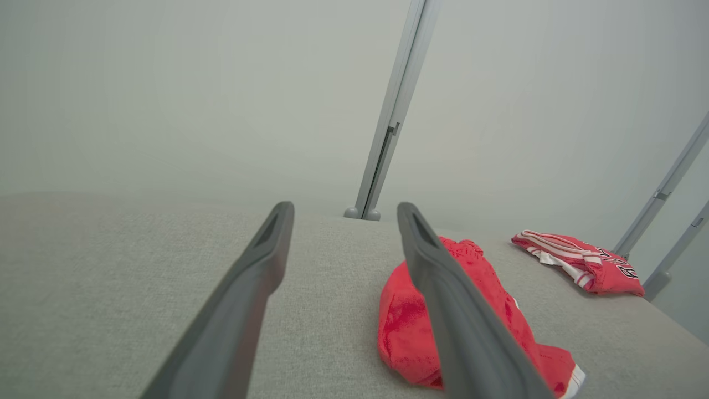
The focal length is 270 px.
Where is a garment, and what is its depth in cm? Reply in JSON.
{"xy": [599, 270], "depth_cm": 41.7}
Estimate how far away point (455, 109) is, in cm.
70.1
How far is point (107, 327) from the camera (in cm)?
21.0
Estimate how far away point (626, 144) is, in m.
0.827
